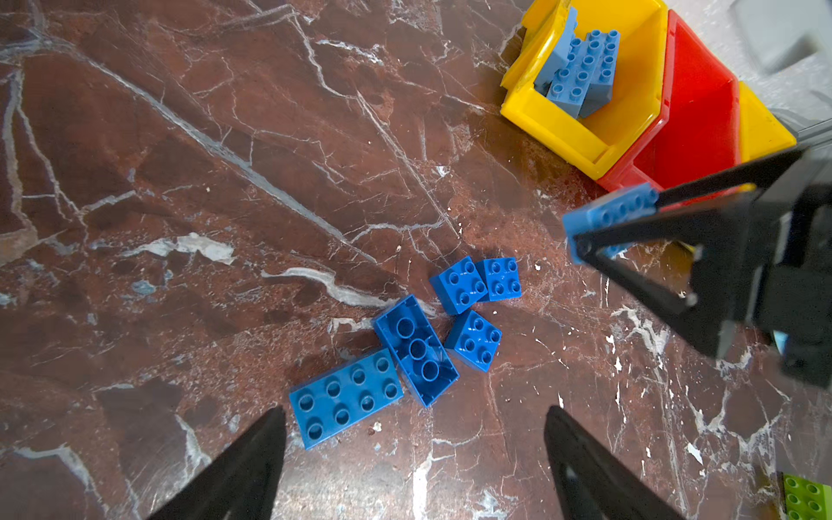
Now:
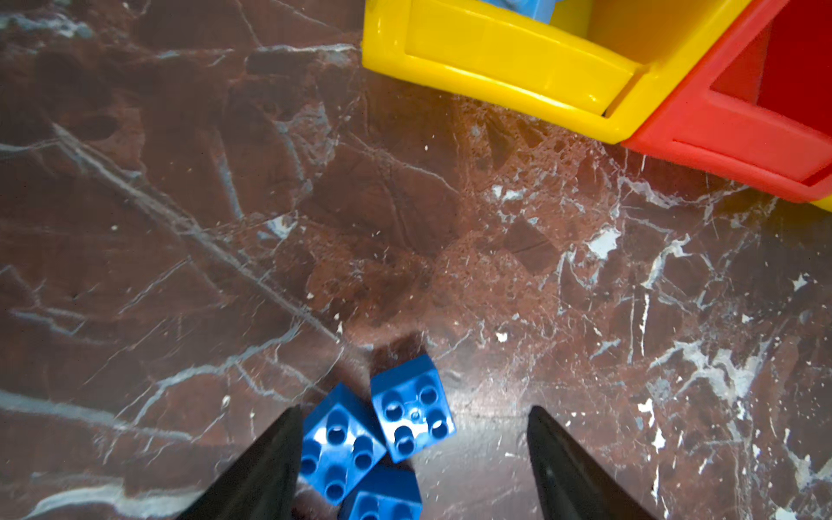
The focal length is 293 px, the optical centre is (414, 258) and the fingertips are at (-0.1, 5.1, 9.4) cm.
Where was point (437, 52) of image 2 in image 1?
[534, 116]
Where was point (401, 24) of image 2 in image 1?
[524, 100]
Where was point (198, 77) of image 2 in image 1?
[420, 96]
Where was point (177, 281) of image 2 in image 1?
[390, 177]
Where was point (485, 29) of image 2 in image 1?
[555, 113]
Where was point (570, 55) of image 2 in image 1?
[583, 133]
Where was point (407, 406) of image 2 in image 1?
[500, 271]
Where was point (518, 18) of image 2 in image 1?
[567, 114]
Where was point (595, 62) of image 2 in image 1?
[592, 138]
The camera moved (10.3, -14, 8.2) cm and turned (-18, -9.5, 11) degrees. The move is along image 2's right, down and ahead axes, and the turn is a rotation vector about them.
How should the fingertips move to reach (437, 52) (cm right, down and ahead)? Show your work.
In image 1: (534, 116)
Lens distortion: small
Corrected for the turn = (534, 116) rotated by (18, 9.5, -11) degrees = (587, -84)
Disparity in x = 587 - 437 = 150 px
Pixels from centre = 587 - 414 = 173 px
Depth = (focal length * move right - pixels from centre * move ahead) / disparity = (293 * 10.3 - 173 * 8.2) / 150 = (3017.9 - 1418.6) / 150 = 1599.3 / 150 = 10.7 cm
Right of the camera ~ 0.8 cm
Down from the camera ~ -7.0 cm
Offset = (right, down, depth) - fingertips = (0.8, -7.0, 10.7) - (-0.1, 5.1, 9.4) = (0.9, -12.1, 1.3) cm
Between the fingers? no
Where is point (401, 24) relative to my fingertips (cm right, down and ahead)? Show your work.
In image 1: (524, 100)
Lens distortion: small
Corrected for the turn = (524, 100) rotated by (18, 9.5, -11) degrees = (571, -107)
Disparity in x = 571 - 401 = 170 px
Pixels from centre = 571 - 414 = 157 px
Depth = (focal length * move right - pixels from centre * move ahead) / disparity = (293 * 10.3 - 157 * 8.2) / 170 = (3017.9 - 1287.4) / 170 = 1730.5 / 170 = 10.2 cm
Right of the camera ~ -0.5 cm
Down from the camera ~ -7.6 cm
Offset = (right, down, depth) - fingertips = (-0.5, -7.6, 10.2) - (-0.1, 5.1, 9.4) = (-0.4, -12.7, 0.8) cm
Between the fingers? no
